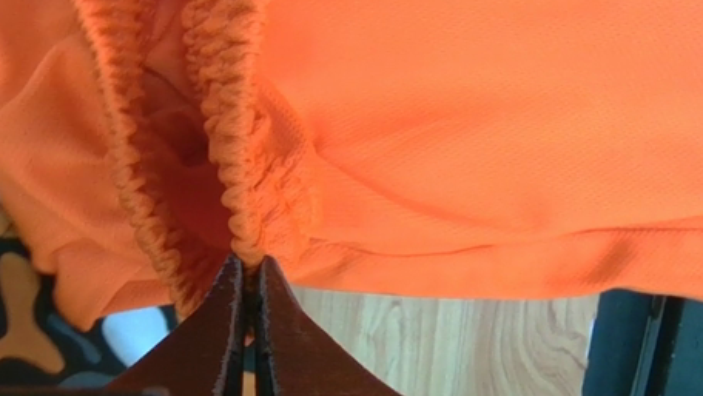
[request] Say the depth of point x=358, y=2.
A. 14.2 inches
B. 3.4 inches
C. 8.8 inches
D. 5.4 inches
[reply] C
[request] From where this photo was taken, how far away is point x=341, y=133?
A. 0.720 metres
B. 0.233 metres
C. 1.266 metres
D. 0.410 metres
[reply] B
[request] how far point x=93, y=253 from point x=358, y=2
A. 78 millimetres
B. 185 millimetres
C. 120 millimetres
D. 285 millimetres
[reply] C
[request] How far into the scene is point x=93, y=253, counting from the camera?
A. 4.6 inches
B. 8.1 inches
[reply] B
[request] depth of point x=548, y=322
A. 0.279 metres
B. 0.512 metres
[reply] A
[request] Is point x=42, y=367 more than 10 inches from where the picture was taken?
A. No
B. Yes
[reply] A
